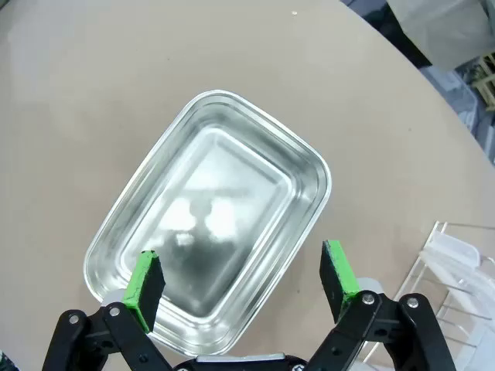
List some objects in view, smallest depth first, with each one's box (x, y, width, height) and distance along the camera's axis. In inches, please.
1. silver metal tray: [84, 90, 247, 266]; 10.0 in
2. clear plastic bin: [420, 66, 58, 67]; 50.5 in

